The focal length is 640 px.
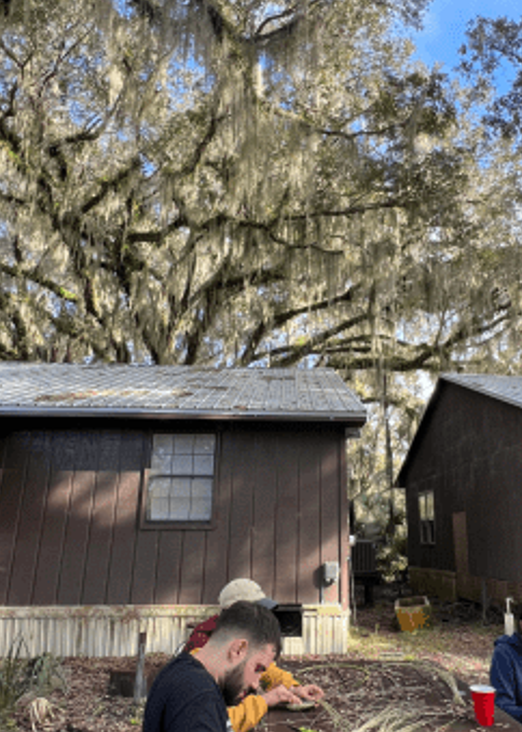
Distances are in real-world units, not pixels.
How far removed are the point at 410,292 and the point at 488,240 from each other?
6.99ft

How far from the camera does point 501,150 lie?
12922 mm

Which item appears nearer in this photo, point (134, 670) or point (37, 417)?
point (134, 670)

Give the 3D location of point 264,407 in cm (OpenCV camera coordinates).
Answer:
(8, 57, 891)

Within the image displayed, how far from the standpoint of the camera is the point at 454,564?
14.4 metres

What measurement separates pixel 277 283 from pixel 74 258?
473 cm

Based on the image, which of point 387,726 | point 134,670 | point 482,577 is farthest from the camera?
point 482,577

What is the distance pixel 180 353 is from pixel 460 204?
8324 mm

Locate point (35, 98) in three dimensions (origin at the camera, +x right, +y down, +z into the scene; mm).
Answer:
(-4248, -5140, 12988)

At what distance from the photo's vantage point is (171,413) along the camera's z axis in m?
8.87

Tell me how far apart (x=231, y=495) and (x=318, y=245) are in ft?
24.1

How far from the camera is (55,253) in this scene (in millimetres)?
14640

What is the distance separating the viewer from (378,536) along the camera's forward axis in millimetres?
20985

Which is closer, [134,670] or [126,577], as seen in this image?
[134,670]

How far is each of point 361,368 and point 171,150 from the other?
8.15 metres

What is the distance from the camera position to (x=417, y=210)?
13526 mm

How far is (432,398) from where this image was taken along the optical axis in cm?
1620

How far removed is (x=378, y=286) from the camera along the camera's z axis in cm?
1425

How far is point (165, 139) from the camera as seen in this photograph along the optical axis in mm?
13508

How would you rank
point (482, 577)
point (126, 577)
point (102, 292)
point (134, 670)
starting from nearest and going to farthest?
point (134, 670), point (126, 577), point (482, 577), point (102, 292)

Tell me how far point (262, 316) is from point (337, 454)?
26.8ft

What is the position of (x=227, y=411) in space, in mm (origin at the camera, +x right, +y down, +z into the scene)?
(-415, 616, 8766)

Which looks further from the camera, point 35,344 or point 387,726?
point 35,344
